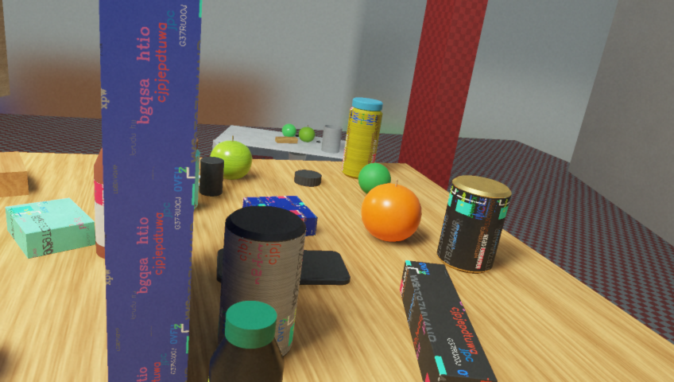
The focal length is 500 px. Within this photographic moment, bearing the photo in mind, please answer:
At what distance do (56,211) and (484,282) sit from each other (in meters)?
0.517

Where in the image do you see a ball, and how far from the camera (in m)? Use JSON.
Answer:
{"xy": [373, 177], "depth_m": 0.838}

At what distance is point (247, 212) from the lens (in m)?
0.416

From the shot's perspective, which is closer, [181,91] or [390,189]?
[181,91]

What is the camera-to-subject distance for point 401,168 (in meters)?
1.061

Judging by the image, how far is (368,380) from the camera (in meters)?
0.423

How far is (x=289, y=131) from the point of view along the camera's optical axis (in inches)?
90.20

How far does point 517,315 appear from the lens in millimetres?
556

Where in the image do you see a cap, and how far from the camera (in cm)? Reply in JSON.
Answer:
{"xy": [307, 177], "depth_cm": 86.5}

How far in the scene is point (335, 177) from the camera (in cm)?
93.8

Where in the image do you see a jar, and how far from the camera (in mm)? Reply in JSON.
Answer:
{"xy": [362, 135], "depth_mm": 914}

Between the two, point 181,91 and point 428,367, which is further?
point 428,367

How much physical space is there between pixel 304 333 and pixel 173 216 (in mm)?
212

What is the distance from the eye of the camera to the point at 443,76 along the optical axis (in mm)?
2411

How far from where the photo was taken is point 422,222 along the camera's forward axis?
2.568 ft

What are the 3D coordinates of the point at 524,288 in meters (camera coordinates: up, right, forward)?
(-0.120, 0.231, 0.619)

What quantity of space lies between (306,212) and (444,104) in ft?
6.331

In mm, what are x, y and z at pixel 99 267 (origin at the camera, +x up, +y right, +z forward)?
(-81, -254, 536)

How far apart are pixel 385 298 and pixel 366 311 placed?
0.039m

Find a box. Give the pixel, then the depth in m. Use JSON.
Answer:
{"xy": [49, 227], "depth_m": 0.541}

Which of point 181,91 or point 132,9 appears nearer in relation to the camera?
point 132,9
